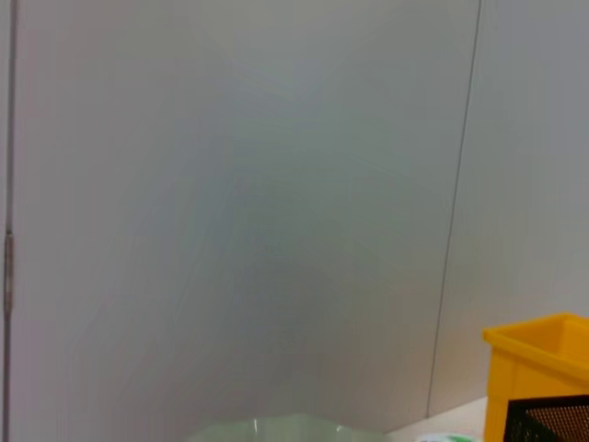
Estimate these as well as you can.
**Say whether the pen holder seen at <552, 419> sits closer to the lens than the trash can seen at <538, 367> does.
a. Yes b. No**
a. Yes

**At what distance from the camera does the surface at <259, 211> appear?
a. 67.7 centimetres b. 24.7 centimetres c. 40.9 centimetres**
c. 40.9 centimetres

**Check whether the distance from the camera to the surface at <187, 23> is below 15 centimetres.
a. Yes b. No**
b. No

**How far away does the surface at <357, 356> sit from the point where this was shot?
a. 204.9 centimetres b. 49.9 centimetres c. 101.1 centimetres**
b. 49.9 centimetres

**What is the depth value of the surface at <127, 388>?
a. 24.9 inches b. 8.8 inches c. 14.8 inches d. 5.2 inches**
c. 14.8 inches

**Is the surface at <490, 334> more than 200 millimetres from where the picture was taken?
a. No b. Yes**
b. Yes

